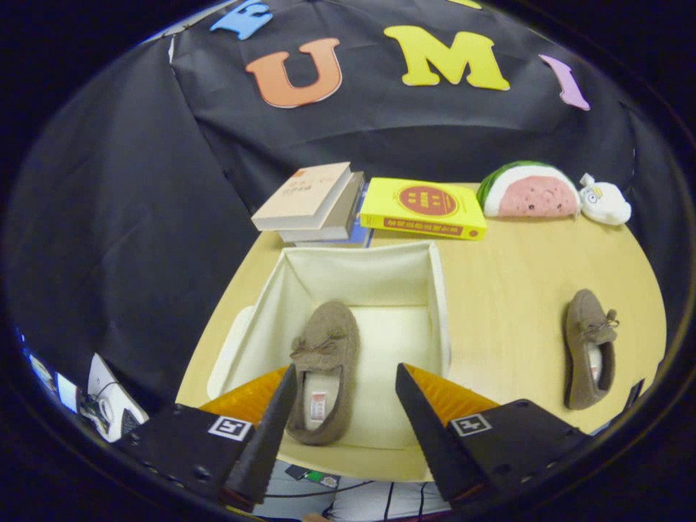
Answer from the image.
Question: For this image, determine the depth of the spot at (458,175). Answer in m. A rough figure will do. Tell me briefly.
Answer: Estimated at 0.71 metres.

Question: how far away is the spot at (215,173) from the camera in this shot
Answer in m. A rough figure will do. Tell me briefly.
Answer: Maybe 0.77 metres.

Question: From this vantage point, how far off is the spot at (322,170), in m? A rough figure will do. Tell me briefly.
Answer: That's 0.63 metres.

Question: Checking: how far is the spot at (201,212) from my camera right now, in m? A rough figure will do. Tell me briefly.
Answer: Approximately 0.77 metres.

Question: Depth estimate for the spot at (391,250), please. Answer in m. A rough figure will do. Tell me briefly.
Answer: Estimated at 0.26 metres.

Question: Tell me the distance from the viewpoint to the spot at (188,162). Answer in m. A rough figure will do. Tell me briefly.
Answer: 0.66 metres, roughly.

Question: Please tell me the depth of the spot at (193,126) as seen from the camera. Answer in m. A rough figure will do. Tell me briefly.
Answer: Its depth is about 0.60 metres.

